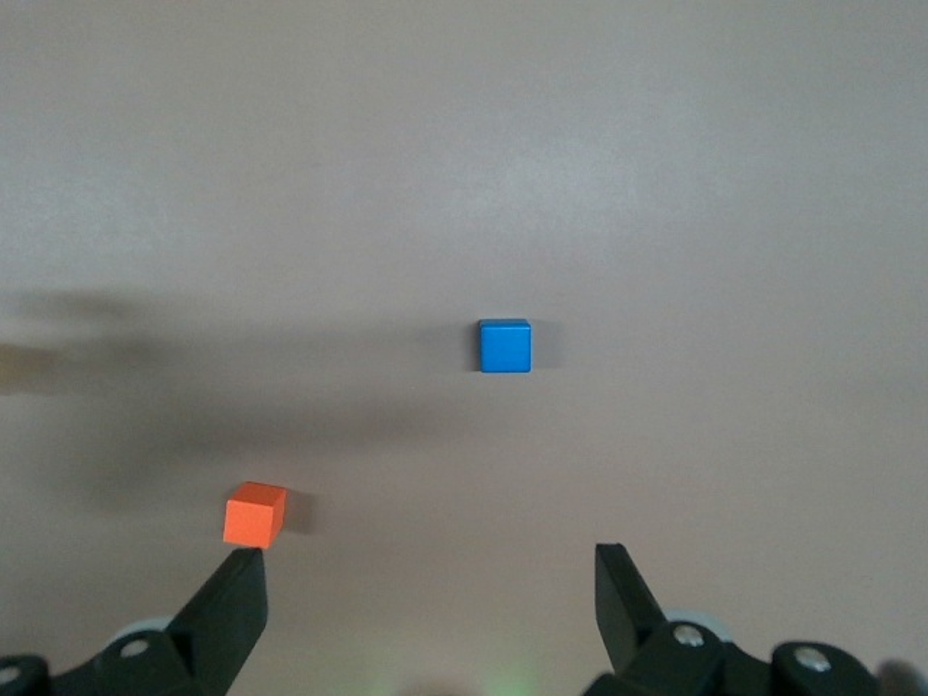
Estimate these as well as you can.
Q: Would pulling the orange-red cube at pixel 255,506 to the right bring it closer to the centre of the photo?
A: yes
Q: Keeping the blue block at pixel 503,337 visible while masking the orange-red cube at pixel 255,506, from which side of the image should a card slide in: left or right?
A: left
